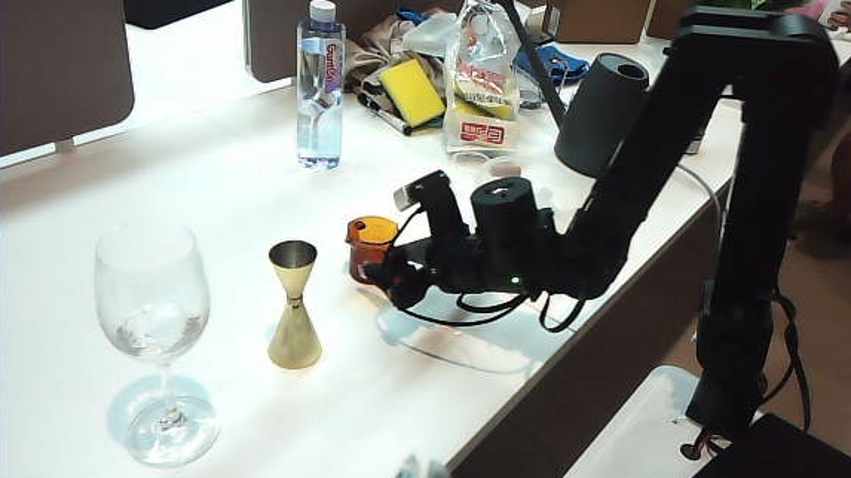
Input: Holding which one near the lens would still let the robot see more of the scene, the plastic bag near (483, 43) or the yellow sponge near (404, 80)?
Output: The yellow sponge.
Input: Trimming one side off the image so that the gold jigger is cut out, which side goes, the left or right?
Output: Left.
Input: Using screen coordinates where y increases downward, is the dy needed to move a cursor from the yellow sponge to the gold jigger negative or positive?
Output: Positive.
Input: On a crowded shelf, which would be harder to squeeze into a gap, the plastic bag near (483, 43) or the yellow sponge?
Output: The plastic bag.
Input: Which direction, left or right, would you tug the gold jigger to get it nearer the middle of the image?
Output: Right.
